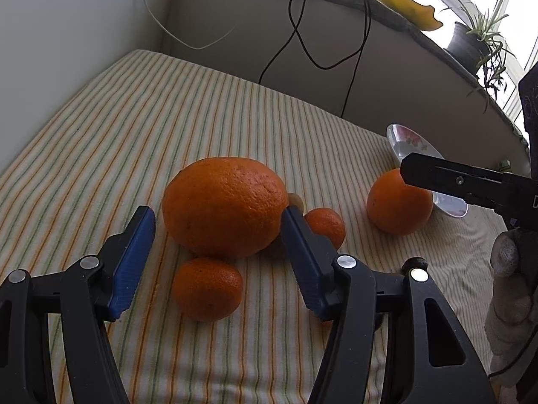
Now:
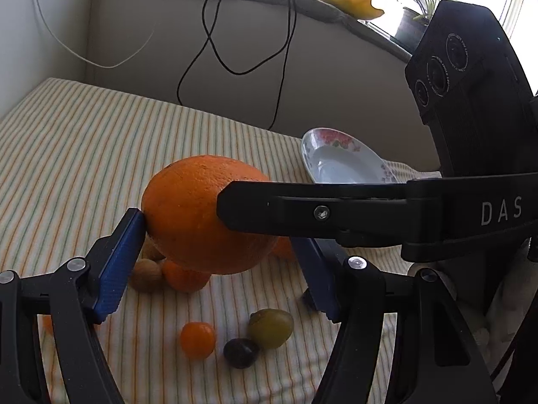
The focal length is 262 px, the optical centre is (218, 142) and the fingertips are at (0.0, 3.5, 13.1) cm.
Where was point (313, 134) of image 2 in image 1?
[393, 129]
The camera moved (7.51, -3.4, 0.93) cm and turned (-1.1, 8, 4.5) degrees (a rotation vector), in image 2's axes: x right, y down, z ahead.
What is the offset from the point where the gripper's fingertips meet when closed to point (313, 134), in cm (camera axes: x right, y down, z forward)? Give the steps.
Same point in image 1: (393, 129)
Lens distortion: too large to triangulate
Depth ≈ 34.2 cm
Right of the camera ≈ 13.0 cm
Down from the camera ≈ -1.1 cm
From the fingertips = (right, down, depth) − fingertips = (13.0, -1.1, 34.2) − (0.0, 3.5, 13.1) = (13.0, -4.6, 21.1) cm
Between the fingers? no
